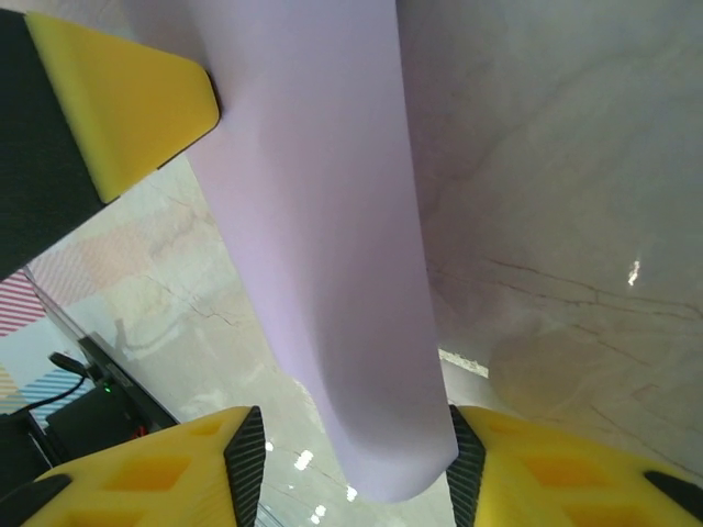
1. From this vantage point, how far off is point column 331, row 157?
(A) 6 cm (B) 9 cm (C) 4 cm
(B)
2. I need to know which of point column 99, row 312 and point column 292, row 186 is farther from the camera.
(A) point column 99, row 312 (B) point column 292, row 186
(A)
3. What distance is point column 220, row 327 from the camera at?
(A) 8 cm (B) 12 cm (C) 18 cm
(C)
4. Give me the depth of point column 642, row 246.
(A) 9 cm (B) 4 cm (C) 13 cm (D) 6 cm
(D)
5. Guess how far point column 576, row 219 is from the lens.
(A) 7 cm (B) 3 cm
(A)
